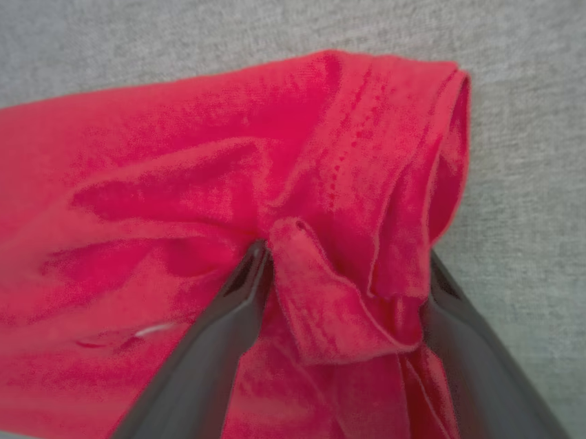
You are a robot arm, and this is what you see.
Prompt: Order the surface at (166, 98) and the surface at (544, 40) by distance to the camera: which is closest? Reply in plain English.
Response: That's the surface at (544, 40).

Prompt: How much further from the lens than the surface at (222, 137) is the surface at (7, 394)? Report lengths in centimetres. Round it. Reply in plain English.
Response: About 6 cm further away.

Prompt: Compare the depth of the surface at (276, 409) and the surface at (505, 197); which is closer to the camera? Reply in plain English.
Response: The surface at (505, 197) is closest.

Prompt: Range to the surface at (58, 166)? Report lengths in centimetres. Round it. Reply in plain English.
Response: The surface at (58, 166) sits about 12 cm away.

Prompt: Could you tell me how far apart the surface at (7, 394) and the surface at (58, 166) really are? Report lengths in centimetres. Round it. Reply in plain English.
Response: Just about 11 cm.

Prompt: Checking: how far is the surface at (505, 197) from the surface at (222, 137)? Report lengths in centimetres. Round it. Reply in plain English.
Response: About 8 cm, straight-line.

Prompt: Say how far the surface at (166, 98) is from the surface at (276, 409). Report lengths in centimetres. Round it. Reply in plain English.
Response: roughly 11 cm

